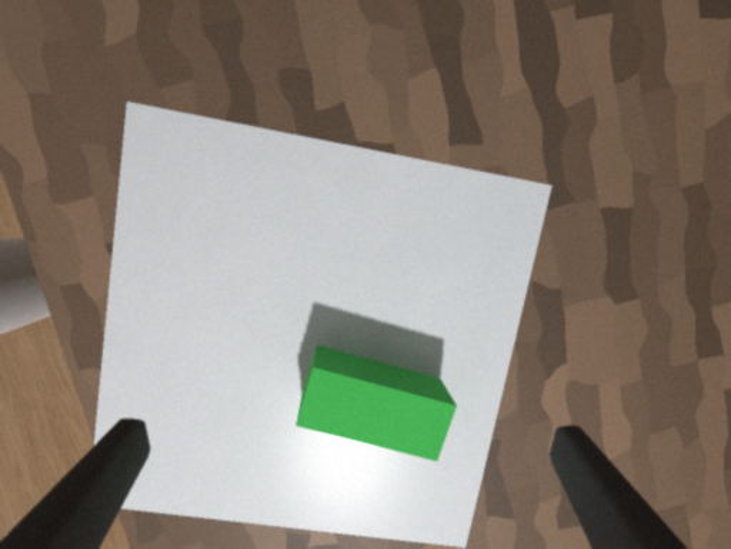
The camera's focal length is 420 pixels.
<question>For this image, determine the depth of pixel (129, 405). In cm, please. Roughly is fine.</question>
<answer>37</answer>
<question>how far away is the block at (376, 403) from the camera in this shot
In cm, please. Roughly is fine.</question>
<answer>32</answer>
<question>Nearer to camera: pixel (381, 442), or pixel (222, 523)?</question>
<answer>pixel (381, 442)</answer>
